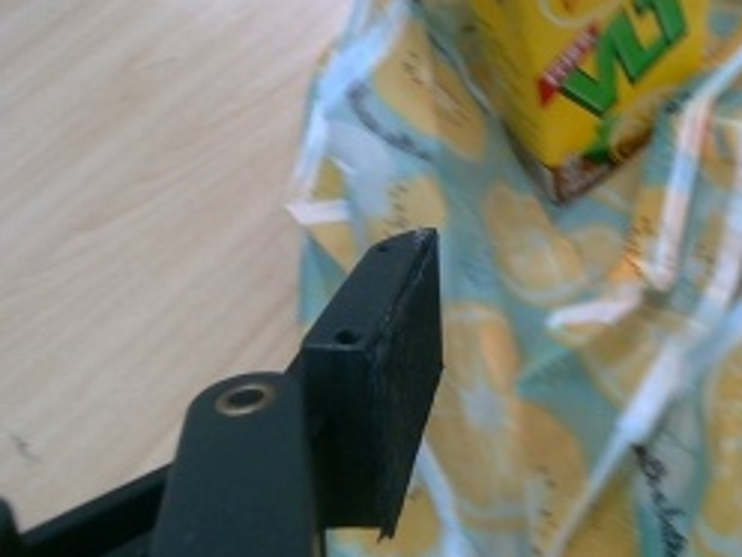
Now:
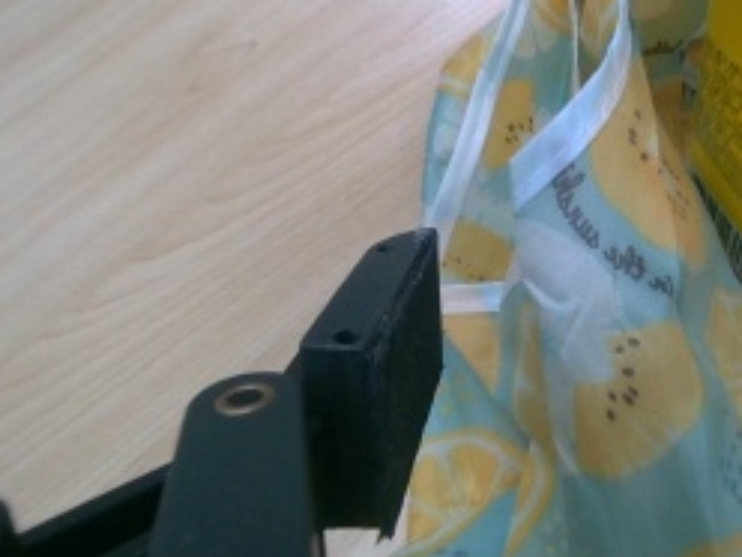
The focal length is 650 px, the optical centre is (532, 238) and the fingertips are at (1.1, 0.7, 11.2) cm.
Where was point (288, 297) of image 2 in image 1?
[206, 244]
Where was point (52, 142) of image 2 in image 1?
[7, 149]
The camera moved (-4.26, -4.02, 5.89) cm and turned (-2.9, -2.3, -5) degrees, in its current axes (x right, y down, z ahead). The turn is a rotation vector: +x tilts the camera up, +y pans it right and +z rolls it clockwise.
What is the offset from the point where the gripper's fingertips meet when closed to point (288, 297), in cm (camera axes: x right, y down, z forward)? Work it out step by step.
Match in image 1: (206, 244)
Lens distortion: small
Without the rotation = (206, 244) rotated by (2.9, 2.3, 5) degrees = (240, 184)
Parallax in y = 184 - 297 = -113 px
Pixels from centre = 184 - 238 = -54 px
Depth = (focal length · move down - pixels from centre · move ahead) / parallax = (650 · (-4.02) - (-54) · 5.89) / (-113) = (-2613 - (-318.06)) / (-113) = -2294.94 / (-113) = 20.3 cm
Right of the camera = (x - centre x) · depth / focal length = (288 - 532) · 20.3 / 650 = -7.6 cm
Down from the camera = (y - centre y) · depth / focal length = (297 - 238) · 20.3 / 650 = 1.8 cm
From the fingertips = (right, down, depth) - fingertips = (-7.6, 1.8, 20.3) - (1.1, 0.7, 11.2) = (-8.7, 1.1, 9.1) cm
Between the fingers? no
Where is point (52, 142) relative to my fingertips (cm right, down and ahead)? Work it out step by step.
Match in image 1: (7, 149)
Lens distortion: small
Without the rotation = (7, 149) rotated by (2.9, 2.3, 5) degrees = (55, 75)
Parallax in y = 75 - 142 = -67 px
Pixels from centre = 75 - 238 = -163 px
Depth = (focal length · move down - pixels from centre · move ahead) / parallax = (650 · (-4.02) - (-163) · 5.89) / (-67) = (-2613 - (-960.07)) / (-67) = -1652.93 / (-67) = 24.7 cm
Right of the camera ≈ -18.5 cm
Down from the camera ≈ -3.7 cm
From the fingertips = (right, down, depth) - fingertips = (-18.5, -3.7, 24.7) - (1.1, 0.7, 11.2) = (-19.6, -4.4, 13.5) cm
Between the fingers? no
